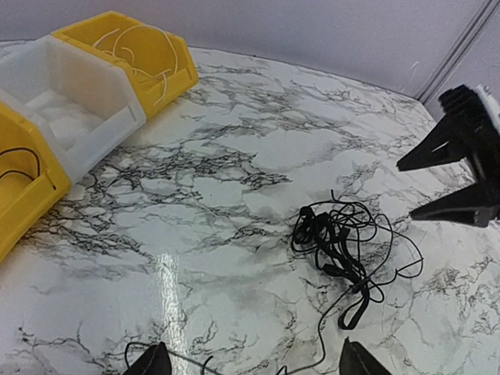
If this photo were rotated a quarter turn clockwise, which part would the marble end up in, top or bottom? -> top
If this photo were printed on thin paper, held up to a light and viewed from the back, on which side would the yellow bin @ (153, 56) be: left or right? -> right
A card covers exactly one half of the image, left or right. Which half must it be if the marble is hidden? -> left
